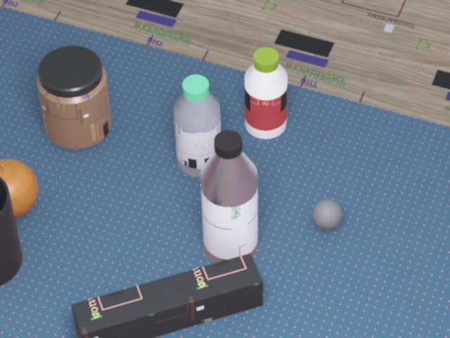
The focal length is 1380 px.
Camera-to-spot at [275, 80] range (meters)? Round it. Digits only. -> 1.6
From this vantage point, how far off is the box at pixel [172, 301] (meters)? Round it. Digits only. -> 1.5
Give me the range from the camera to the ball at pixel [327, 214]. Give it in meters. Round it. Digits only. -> 1.6
